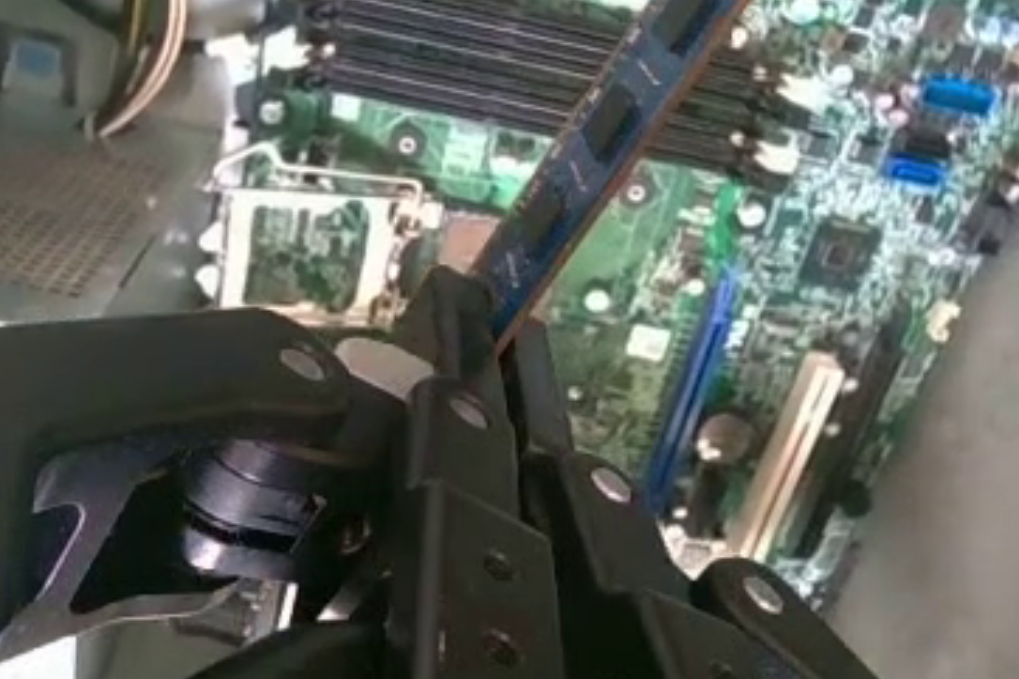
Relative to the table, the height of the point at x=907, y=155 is 0.8 inches.
